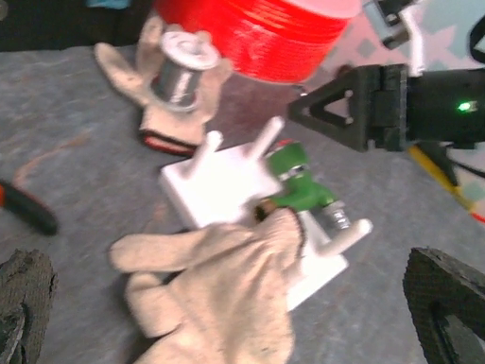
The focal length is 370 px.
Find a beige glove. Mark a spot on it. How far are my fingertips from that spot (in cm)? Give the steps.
Where the fingertips would meet: at (234, 286), depth: about 9.5 cm
Beige glove: at (220, 320), depth: about 26.4 cm
Forward = object depth - fingertip depth = 26.4 - 9.5 = 16.9 cm
Right of the fingertips: about -0.9 cm
Down from the fingertips: about 8.4 cm
Distance = sqrt(forward^2 + right^2 + down^2) = sqrt(16.9^2 + (-0.9)^2 + 8.4^2) = 18.9 cm
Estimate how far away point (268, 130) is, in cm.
35.8
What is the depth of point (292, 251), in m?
0.295
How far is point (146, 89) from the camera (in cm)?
40.7
